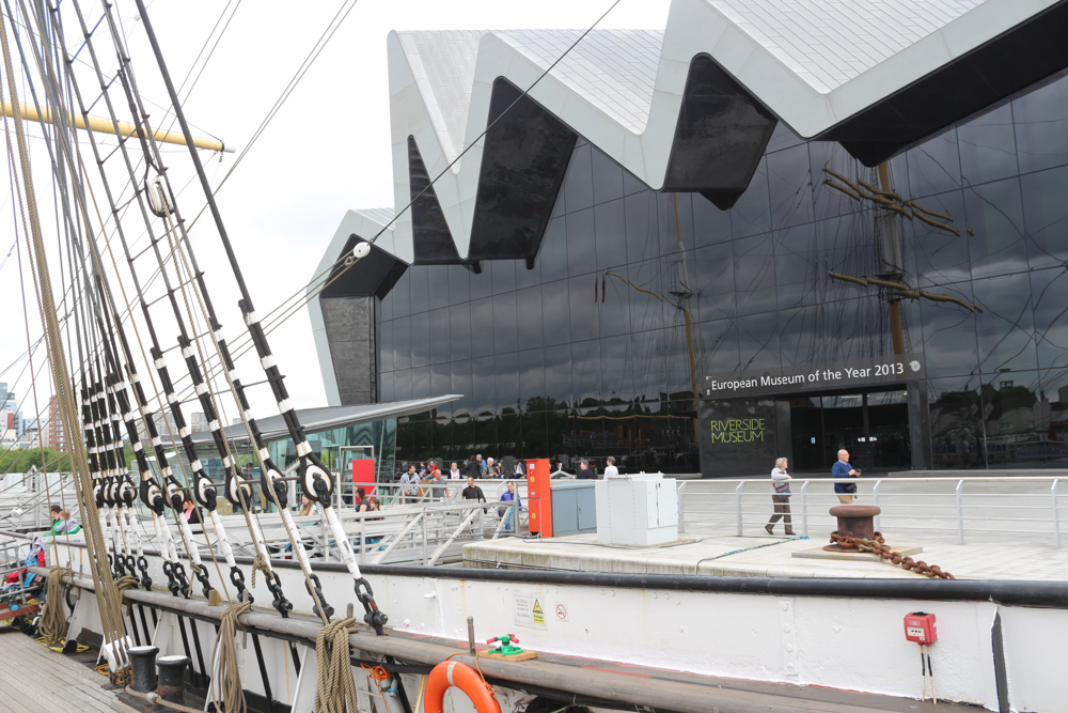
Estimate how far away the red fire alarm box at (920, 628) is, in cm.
402.0
